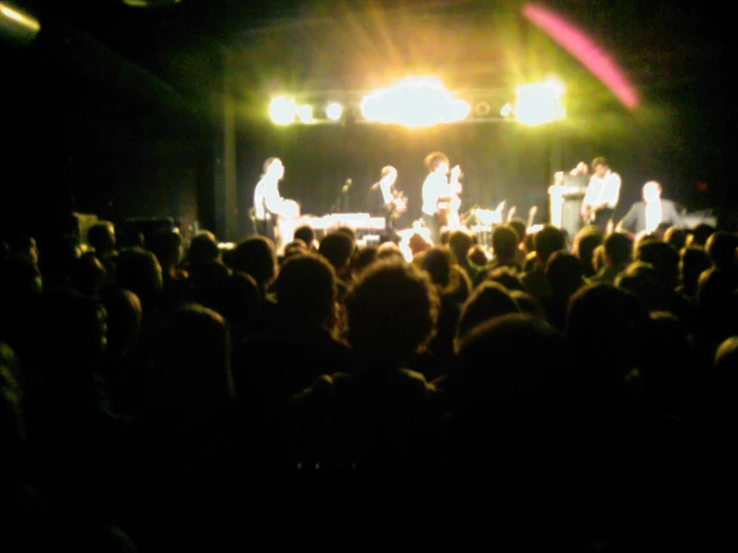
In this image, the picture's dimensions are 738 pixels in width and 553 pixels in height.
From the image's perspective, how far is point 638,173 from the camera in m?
14.0

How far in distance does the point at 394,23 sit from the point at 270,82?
12.3 feet

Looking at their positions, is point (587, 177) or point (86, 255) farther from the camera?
point (587, 177)

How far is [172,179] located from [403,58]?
5.31 meters

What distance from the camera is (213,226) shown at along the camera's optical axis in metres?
10.7

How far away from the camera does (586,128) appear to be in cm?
1414

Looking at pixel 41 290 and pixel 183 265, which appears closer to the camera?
pixel 41 290

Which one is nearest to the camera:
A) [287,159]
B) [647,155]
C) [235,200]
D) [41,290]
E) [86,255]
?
[41,290]

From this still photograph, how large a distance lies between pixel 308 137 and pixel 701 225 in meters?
12.1

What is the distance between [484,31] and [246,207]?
23.3 feet

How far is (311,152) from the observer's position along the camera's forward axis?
16.4 m

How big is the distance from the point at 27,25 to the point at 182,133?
217 inches

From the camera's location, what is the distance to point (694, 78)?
11.8 m

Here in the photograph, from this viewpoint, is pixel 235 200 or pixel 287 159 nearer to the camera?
pixel 235 200

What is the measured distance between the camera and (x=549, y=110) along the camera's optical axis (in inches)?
477

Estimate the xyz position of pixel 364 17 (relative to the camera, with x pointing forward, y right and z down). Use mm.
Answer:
(10406, -83, -4295)

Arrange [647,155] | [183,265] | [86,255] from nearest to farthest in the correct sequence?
1. [86,255]
2. [183,265]
3. [647,155]

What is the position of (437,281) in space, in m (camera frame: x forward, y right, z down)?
(3.18, 0.35, 0.03)

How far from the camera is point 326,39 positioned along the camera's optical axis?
1233 centimetres

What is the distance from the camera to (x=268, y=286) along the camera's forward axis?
344cm

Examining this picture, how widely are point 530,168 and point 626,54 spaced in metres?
4.66

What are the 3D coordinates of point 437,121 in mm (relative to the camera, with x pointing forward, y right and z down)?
(12773, 1402, -3159)

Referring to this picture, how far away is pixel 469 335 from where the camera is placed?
1.16m
